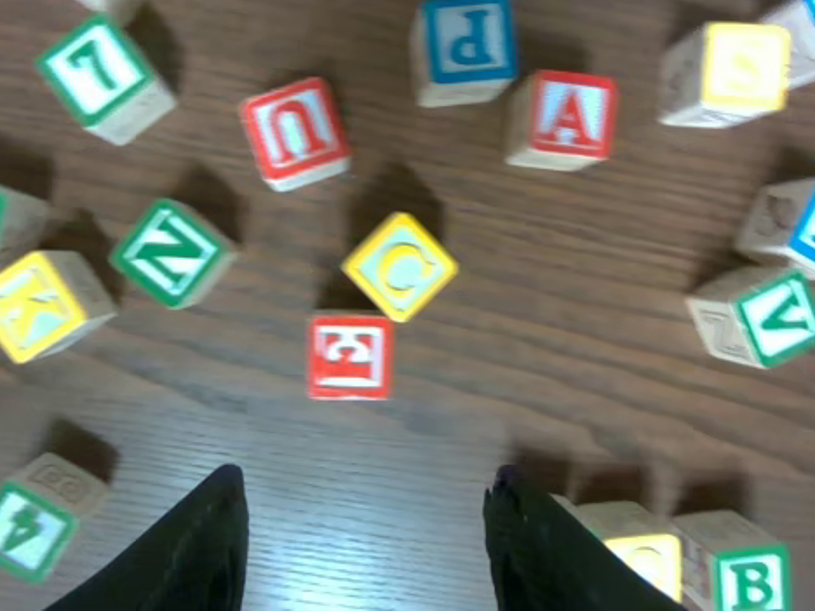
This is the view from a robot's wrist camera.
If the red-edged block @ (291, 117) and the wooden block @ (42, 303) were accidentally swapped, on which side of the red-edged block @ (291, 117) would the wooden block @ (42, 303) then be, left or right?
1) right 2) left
1
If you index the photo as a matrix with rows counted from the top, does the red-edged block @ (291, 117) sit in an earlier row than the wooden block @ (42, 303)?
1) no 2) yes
2
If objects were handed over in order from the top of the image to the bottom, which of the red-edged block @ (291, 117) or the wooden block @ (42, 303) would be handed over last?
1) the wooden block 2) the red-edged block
1
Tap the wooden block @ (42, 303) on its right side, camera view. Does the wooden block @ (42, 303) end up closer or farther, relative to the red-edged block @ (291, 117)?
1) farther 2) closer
1
